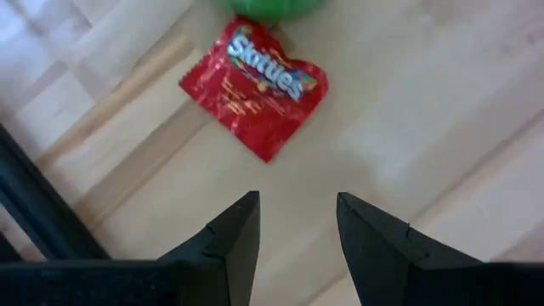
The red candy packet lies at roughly 18.3 centimeters from the camera.
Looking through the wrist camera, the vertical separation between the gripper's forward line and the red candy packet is 3.4 centimeters up.
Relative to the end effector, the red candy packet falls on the left.
